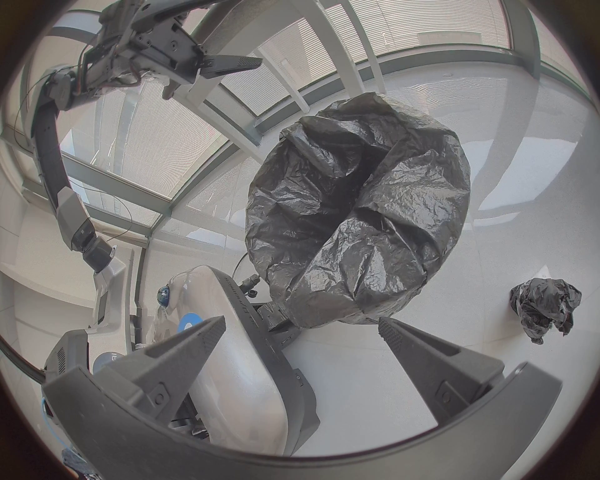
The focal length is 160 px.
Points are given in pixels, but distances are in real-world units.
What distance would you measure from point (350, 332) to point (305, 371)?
160mm

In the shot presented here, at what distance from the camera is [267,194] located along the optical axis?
0.20 meters

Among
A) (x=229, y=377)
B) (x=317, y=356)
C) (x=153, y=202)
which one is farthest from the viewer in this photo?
(x=153, y=202)

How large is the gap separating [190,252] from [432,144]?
1117mm

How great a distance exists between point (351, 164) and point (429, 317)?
31.8cm

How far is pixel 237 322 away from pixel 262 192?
0.575 feet

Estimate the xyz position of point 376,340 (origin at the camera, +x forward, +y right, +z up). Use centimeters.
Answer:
(28.9, 16.2, -20.9)

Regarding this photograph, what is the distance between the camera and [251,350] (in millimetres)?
172

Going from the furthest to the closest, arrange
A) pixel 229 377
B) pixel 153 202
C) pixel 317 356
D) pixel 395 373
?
pixel 153 202
pixel 317 356
pixel 395 373
pixel 229 377

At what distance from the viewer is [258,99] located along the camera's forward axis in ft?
2.10

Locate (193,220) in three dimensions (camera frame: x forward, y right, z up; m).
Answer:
(0.989, -0.733, 0.147)

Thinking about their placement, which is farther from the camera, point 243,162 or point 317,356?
point 243,162

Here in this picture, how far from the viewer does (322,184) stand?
7.57 inches

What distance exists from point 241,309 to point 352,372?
0.29m

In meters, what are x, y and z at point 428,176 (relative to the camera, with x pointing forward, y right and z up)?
(0.105, 0.106, 0.053)

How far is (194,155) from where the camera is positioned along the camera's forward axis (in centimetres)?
95.0

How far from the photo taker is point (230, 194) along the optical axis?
0.76 m

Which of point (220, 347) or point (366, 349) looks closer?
point (220, 347)

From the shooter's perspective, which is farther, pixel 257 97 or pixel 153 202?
pixel 153 202

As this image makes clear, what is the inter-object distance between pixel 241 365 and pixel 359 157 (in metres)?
0.29

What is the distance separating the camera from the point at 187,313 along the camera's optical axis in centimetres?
22.4

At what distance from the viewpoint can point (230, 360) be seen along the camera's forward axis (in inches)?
6.56

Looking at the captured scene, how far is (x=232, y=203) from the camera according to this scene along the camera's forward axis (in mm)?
719
